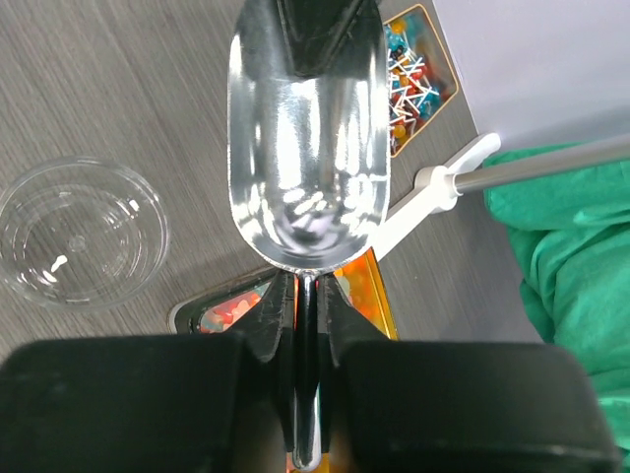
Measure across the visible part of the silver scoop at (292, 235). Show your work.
Physical size ≈ 4.7 cm
Edge pixels: (241, 235), (371, 235)
Apparent size = 371 - 241 = 130 px
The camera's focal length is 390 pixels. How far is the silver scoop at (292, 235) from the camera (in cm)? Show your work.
Depth = focal length · physical size / apparent size = 390 · 4.7 / 130 = 14.1 cm
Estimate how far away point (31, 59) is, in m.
0.242
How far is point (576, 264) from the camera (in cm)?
38.4
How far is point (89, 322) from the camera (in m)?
0.245
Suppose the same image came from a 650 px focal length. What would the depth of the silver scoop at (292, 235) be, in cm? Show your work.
Depth = focal length · physical size / apparent size = 650 · 4.7 / 130 = 23.5 cm
